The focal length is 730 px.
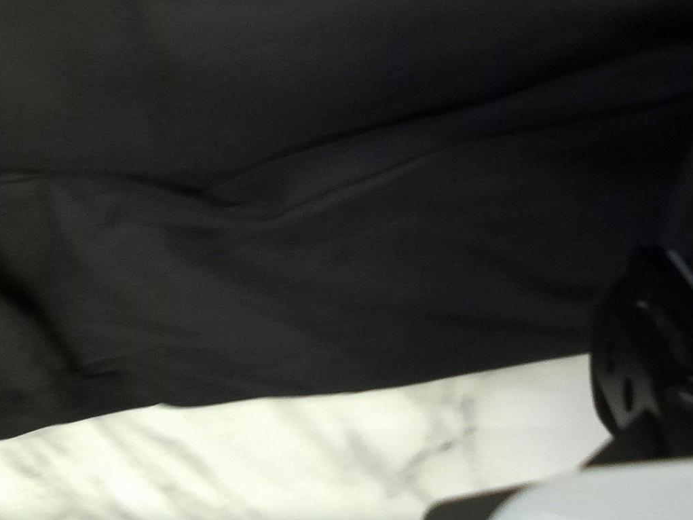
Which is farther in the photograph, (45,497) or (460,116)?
(45,497)

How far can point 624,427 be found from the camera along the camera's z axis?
0.332ft

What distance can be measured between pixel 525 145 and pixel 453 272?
0.158ft

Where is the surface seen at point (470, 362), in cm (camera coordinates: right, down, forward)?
(4.6, 3.8, 26.7)

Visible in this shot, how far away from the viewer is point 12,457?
0.449 metres

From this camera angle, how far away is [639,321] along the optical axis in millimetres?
125

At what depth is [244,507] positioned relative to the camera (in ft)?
1.408

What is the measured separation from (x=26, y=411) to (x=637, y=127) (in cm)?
33.0

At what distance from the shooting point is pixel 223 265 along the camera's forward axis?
259 mm

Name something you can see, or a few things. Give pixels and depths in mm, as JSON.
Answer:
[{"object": "t-shirt", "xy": [309, 182], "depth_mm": 229}]

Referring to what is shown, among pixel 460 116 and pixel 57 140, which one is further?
pixel 57 140

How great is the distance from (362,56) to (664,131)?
0.271ft

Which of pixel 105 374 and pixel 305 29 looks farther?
pixel 105 374

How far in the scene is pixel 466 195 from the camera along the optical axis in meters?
0.217

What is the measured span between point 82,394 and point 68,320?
0.226ft

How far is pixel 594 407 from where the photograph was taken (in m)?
0.111

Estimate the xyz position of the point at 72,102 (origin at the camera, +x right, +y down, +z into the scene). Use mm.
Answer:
(-84, -48, 234)

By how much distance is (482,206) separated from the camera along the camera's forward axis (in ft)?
0.715
